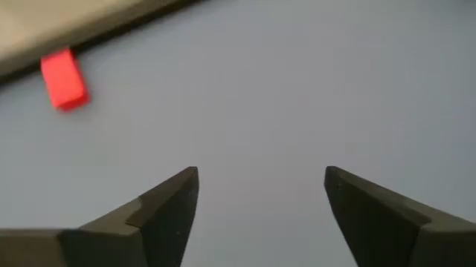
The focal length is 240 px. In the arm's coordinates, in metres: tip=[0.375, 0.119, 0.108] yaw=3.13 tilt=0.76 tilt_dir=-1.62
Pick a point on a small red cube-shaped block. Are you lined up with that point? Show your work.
Small red cube-shaped block: pixel (60, 69)
Where the gripper would land if it went straight down: (248, 205)
Error right in the picture ~ -0.187 m
Error up in the picture ~ 0.129 m
Picture right, in the arm's axes = (cos(yaw), sin(yaw)) = (cos(3.13), sin(3.13)) = (-1.000, 0.012)
Picture up, in the arm's axes = (-sin(yaw), cos(yaw)) = (-0.012, -1.000)
Move = error right * picture right + error up * picture up = -0.187 * (-1.000, 0.012) + 0.129 * (-0.012, -1.000) = (0.185, -0.131) m
Goal = tip + move = (0.375, 0.119) + (0.185, -0.131) = (0.560, -0.012) m
Distance to move = sqrt(0.185**2 + (-0.131)**2) = 0.227 m
Lined up (within 0.02 m)? 0.227 >= 0.02, so no
